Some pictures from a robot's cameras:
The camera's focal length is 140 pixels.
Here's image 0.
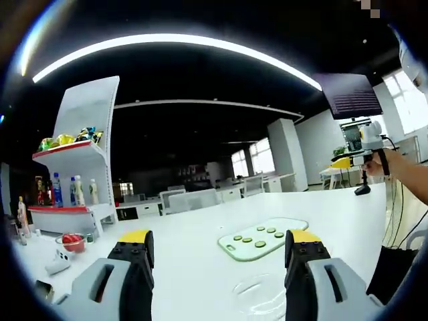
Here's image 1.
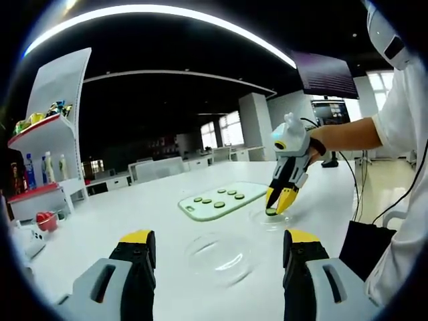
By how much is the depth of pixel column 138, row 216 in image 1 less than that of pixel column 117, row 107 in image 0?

179.9 cm.

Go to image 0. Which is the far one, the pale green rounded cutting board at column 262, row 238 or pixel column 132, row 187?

Pixel column 132, row 187.

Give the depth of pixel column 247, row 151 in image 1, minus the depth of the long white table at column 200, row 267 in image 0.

317.8 cm.

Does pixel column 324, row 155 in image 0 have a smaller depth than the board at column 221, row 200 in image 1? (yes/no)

No.

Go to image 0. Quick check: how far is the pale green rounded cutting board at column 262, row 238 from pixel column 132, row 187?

413.2 cm.

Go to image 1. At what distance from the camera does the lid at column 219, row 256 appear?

19.0 cm.

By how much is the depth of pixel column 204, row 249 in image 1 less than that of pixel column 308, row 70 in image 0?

185.4 cm.

